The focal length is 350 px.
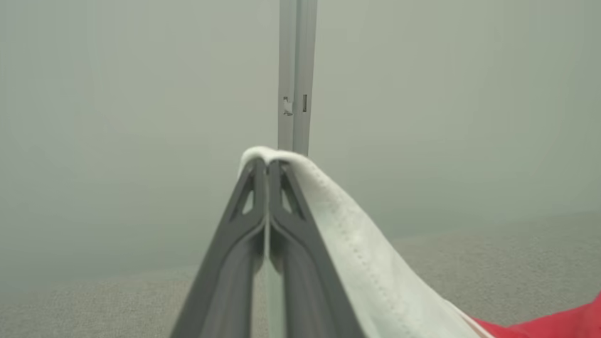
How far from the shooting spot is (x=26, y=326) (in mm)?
312

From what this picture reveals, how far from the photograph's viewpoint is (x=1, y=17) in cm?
45.4

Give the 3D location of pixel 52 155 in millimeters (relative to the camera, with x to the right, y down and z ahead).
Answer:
(-428, -22, 548)

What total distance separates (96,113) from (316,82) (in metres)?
0.405

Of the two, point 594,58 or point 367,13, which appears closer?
point 367,13

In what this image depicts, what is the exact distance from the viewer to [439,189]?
2.836 ft

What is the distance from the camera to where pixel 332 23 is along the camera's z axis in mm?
640

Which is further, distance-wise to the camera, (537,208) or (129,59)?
(537,208)

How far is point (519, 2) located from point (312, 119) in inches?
19.58

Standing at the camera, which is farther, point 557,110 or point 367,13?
point 557,110

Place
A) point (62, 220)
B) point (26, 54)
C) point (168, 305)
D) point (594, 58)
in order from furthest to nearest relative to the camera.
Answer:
point (594, 58), point (62, 220), point (26, 54), point (168, 305)

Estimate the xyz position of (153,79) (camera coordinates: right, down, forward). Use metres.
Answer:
(-0.251, -0.154, 0.561)

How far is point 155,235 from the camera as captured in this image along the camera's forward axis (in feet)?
2.176

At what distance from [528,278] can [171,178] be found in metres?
0.554

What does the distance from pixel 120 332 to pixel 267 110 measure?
1.445ft

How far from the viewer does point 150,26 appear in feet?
1.741

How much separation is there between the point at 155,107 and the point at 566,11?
891mm

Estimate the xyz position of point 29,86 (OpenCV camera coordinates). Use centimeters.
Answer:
(-43.8, -13.3, 49.9)

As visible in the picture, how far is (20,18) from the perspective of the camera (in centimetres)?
46.3

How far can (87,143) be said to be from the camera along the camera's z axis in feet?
1.837

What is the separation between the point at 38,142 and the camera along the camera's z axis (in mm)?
533

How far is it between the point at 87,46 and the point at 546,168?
1076 millimetres

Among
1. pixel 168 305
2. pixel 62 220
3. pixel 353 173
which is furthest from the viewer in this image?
pixel 353 173
